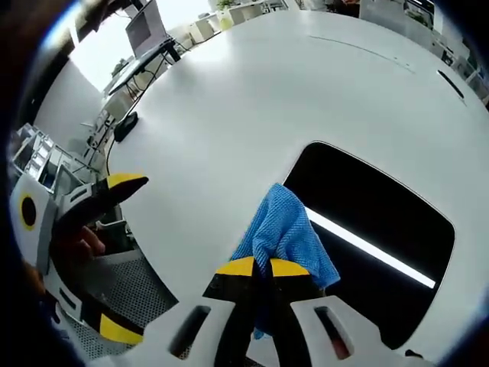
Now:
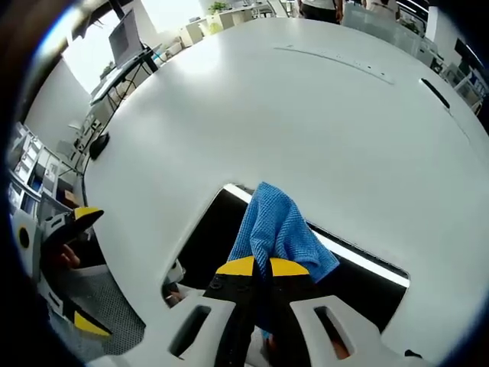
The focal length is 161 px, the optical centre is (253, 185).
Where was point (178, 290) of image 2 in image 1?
hidden
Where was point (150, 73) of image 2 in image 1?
[172, 62]
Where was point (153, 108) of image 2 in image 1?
[194, 85]
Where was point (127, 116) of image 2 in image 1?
[159, 97]
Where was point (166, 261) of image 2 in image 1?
[240, 230]
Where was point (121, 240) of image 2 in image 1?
[167, 216]
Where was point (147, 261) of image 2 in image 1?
[209, 235]
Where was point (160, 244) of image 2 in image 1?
[230, 211]
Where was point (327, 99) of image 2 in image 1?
[370, 82]
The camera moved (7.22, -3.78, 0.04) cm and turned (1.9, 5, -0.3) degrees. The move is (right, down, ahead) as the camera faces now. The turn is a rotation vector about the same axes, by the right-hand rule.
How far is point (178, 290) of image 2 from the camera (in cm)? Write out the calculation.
Same point in image 1: hidden, so can't triangulate
Estimated depth: about 12.9 cm
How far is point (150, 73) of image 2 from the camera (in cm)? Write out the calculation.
Same point in image 1: (172, 62)
Lens distortion: too large to triangulate
Estimated depth: about 56.8 cm
